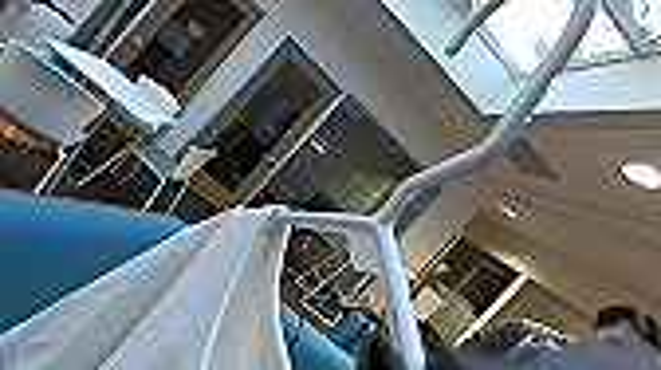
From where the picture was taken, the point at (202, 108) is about 4.37 m away.
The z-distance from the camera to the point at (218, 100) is 4.39 m.
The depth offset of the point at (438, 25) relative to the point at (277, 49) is -0.69 m.
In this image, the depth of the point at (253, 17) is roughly 4.28 m.
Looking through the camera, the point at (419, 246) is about 4.37 m away.
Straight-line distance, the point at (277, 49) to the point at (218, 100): 0.99 m.
